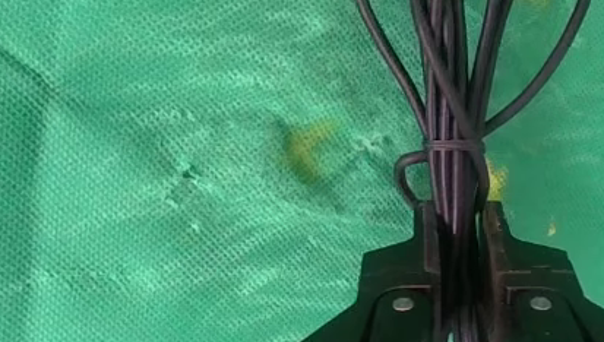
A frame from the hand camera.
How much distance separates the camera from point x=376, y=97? 16.7 centimetres.
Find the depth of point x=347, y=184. Roughly 17.0 centimetres from the viewpoint.
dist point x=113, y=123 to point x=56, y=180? Close to 1.8 centimetres.
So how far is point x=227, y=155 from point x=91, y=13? I'd say 4.2 centimetres.
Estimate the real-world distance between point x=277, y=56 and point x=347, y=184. I get 3.7 centimetres.
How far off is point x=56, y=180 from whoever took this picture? It's roughly 15.7 centimetres from the lens.
